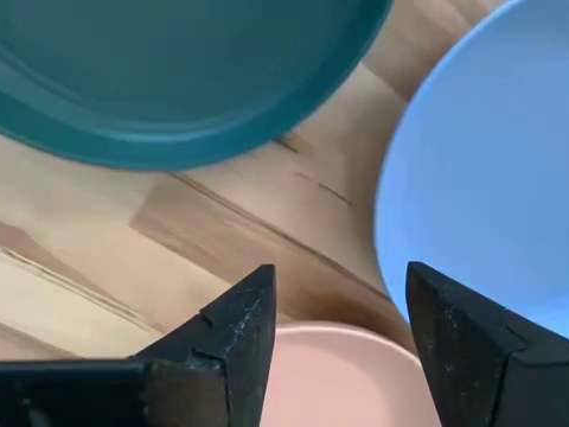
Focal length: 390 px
Give me the range from the camera to the peach plate @ [343, 378].
Close to 25.0 cm.
Give me the range from the camera to the point at [165, 93].
Close to 16.3 cm.
Give me the range from the camera to the point at [491, 110].
Close to 18.2 cm.
Give me the range from the camera to the point at [364, 374].
Close to 25.0 cm.
